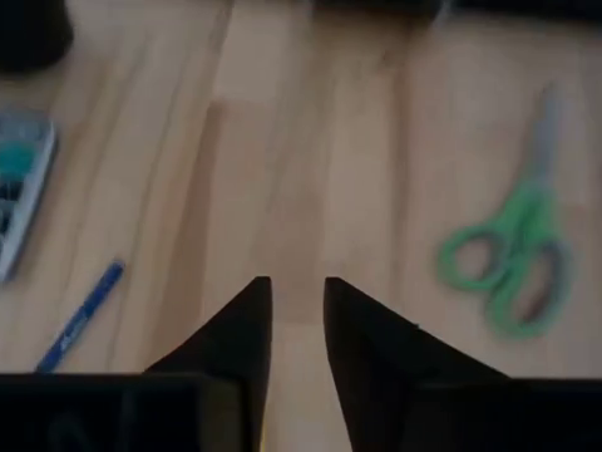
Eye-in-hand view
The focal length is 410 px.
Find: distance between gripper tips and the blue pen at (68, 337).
approx. 19.2cm

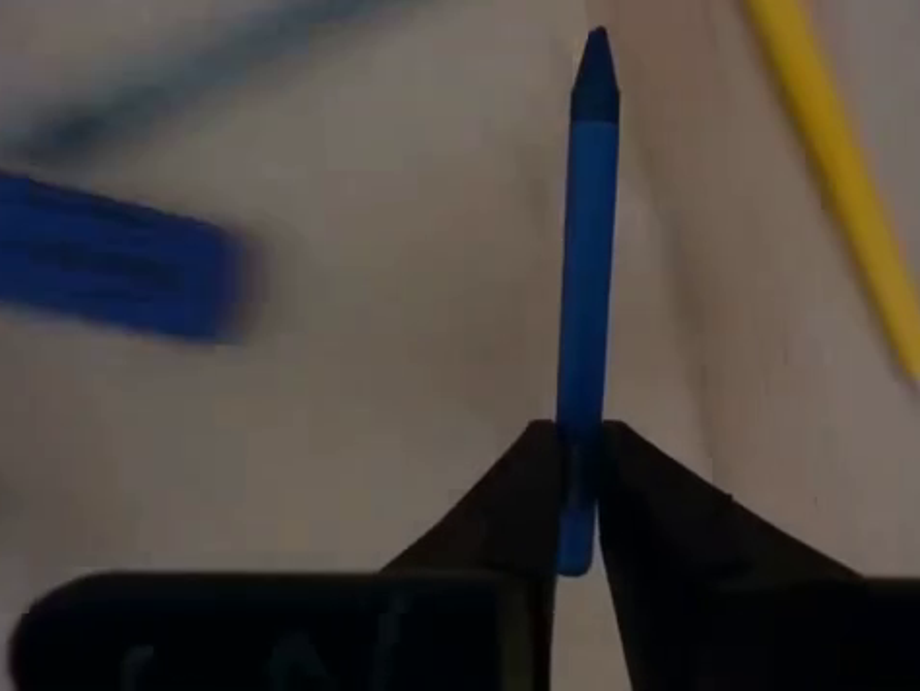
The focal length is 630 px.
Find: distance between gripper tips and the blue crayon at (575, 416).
approx. 1.6cm

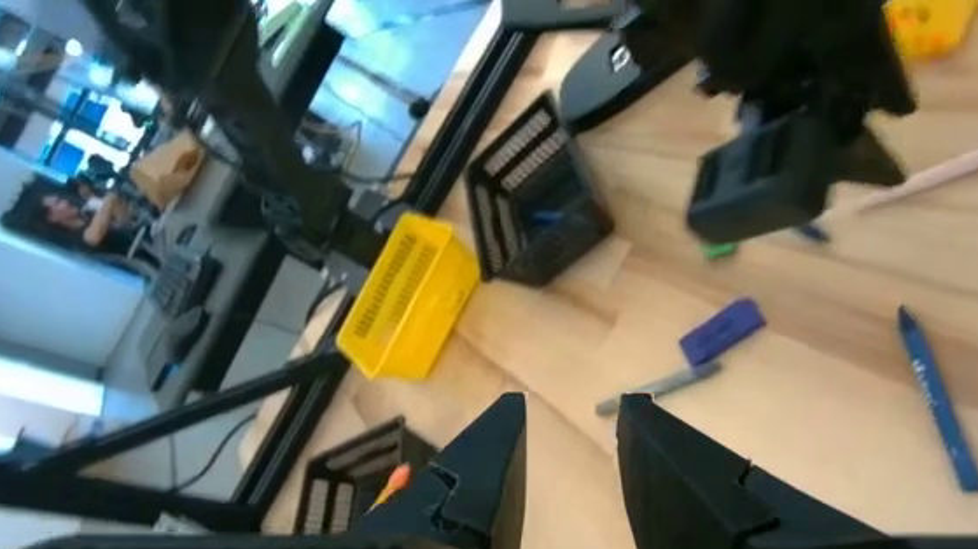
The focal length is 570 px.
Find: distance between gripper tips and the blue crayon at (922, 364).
approx. 22.8cm

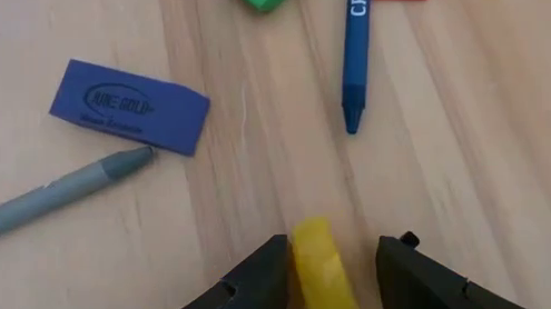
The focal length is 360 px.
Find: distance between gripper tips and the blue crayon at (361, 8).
approx. 8.1cm

